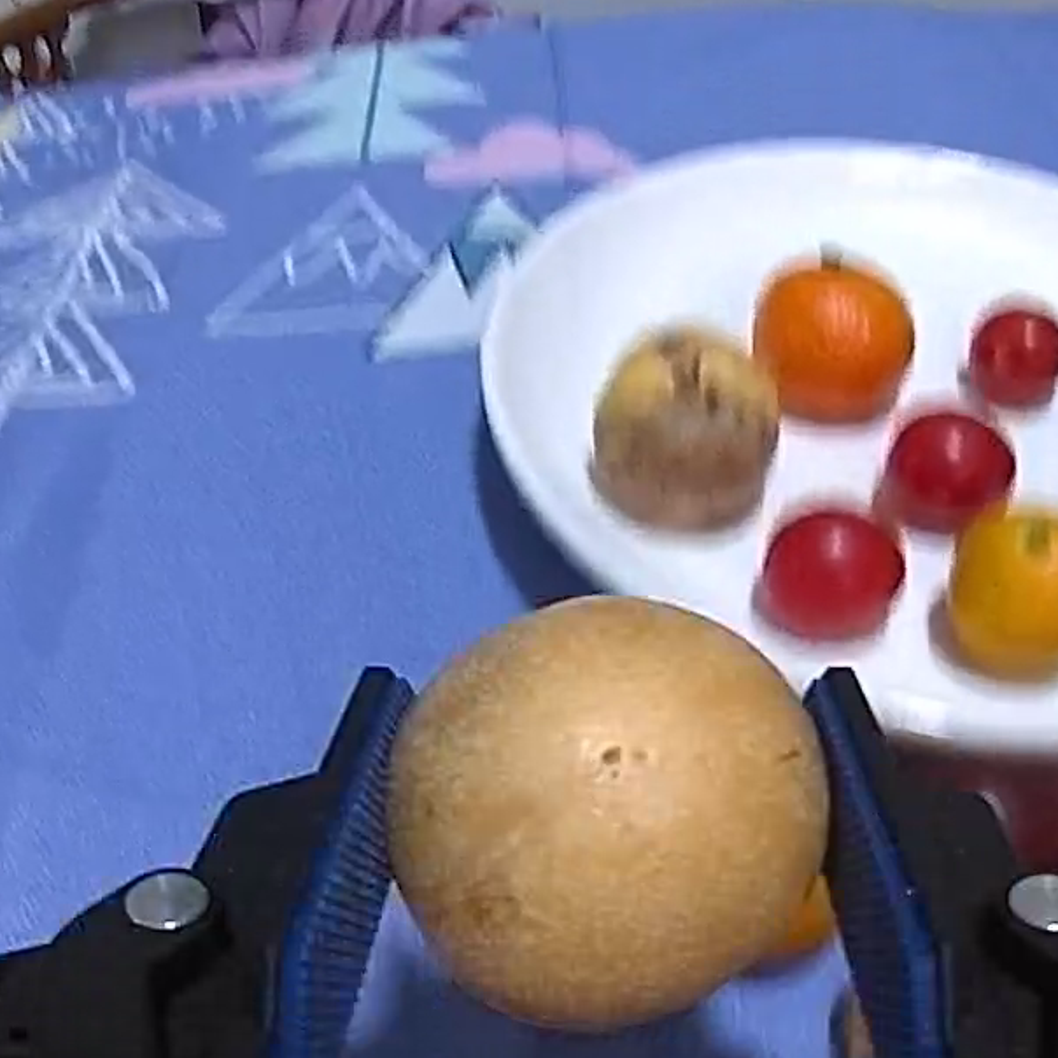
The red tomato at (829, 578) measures 2.9 cm across.
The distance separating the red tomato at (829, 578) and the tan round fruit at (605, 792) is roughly 13.8 cm.
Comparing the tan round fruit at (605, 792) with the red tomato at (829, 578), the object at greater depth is the red tomato.
